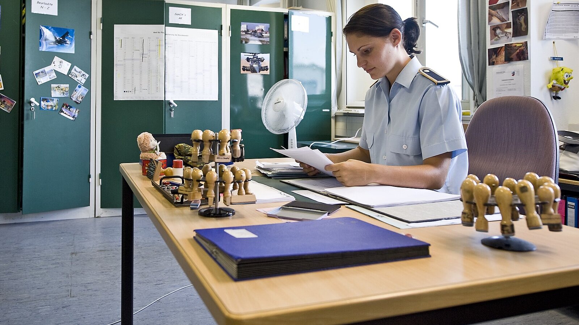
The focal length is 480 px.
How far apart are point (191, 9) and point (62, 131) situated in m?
1.49

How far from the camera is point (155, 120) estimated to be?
4.17 meters

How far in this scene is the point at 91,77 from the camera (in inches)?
159

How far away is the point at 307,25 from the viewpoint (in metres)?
4.53

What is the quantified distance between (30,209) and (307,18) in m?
2.90

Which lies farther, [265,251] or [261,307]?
[265,251]

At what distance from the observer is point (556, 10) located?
2.56 metres

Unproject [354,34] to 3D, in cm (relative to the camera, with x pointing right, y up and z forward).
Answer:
(22, 44, 168)

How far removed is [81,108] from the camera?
13.3ft

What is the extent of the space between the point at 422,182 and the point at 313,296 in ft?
3.33

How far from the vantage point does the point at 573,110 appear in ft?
8.54

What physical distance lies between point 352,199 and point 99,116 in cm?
347

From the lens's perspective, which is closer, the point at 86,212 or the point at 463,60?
the point at 463,60

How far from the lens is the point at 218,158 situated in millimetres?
973

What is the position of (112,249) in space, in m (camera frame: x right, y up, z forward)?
(-1.17, -0.57, 3.19)

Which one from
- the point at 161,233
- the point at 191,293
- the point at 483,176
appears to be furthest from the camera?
the point at 191,293

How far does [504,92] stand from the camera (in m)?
2.76

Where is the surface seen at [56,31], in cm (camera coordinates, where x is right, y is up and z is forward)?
(-186, 104, 386)

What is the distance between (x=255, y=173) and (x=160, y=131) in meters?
2.63

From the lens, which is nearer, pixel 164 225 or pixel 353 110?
pixel 164 225

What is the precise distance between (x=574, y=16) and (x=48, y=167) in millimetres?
3782

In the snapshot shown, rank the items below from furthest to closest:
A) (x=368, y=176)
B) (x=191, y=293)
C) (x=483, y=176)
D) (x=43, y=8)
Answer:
(x=43, y=8)
(x=191, y=293)
(x=483, y=176)
(x=368, y=176)

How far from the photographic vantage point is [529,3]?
8.36 ft
